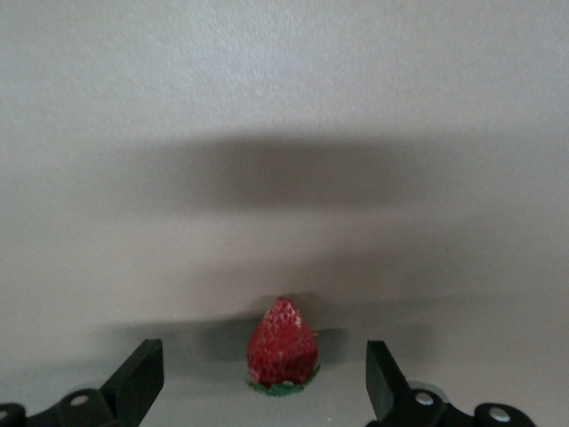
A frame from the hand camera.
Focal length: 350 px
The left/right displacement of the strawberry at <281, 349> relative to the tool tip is 0.8 centimeters to the right.
